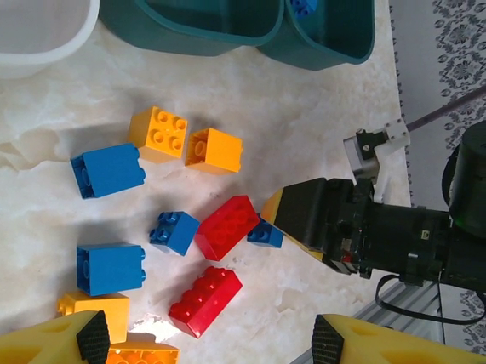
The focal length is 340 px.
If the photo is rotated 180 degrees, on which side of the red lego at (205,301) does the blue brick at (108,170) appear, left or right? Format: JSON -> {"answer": "right"}
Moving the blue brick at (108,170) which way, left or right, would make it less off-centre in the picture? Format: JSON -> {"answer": "right"}
